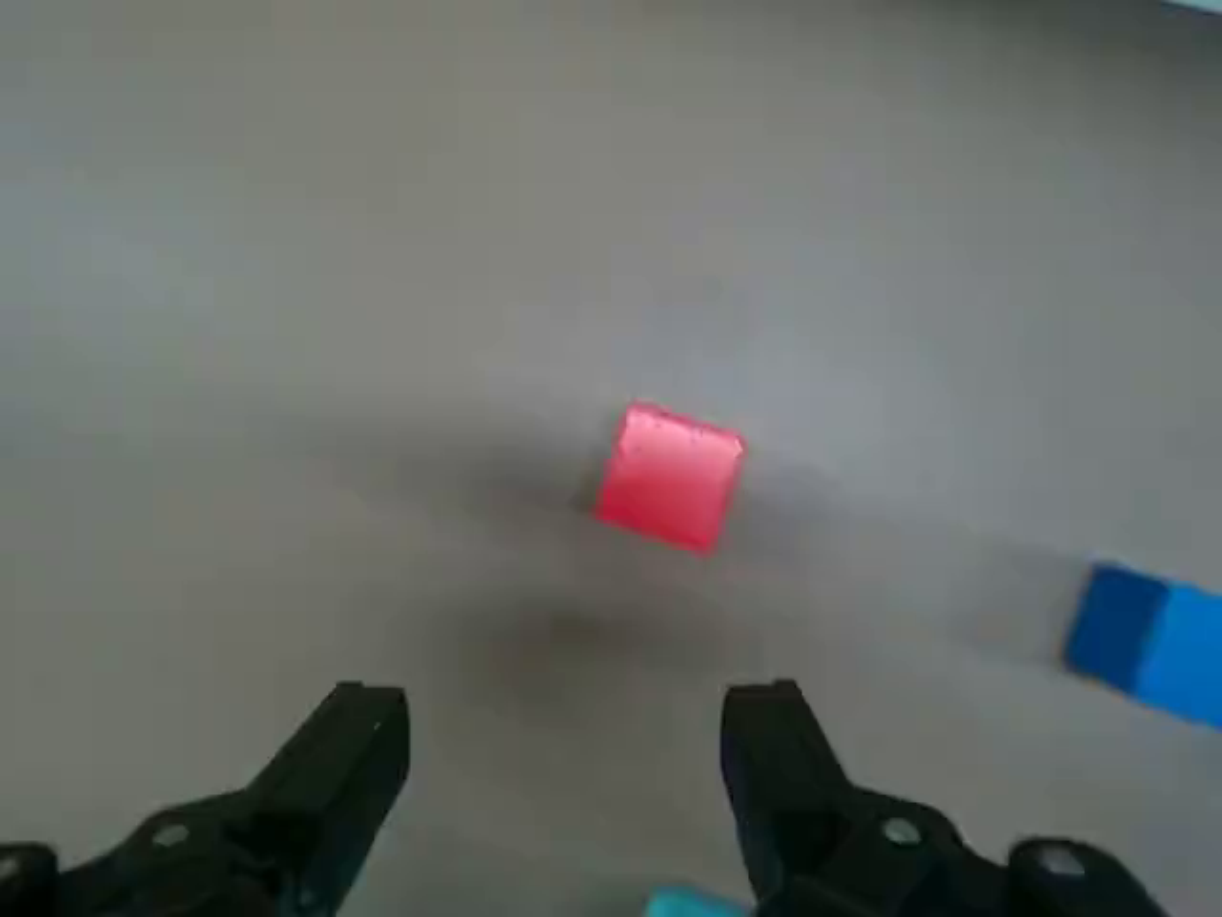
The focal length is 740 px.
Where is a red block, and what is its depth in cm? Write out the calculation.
Position in the image: (673, 469)
Endpoints: (651, 534), (690, 418)
Size in the image = √((690 - 651)² + (534 - 418)²) = 122 px
Real size ≈ 4.9 cm
Depth = focal length · real size / size in the image = 740 · 4.9 / 122 = 29.7 cm
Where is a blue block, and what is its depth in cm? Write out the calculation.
Position in the image: (1148, 635)
Endpoints: (1139, 698), (1177, 584)
Size in the image = √((1177 - 1139)² + (698 - 584)²) = 120 px
Real size ≈ 4.7 cm
Depth = focal length · real size / size in the image = 740 · 4.7 / 120 = 29.0 cm
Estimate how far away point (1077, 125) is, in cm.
32.4
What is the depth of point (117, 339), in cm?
35.7
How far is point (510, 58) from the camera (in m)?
0.339
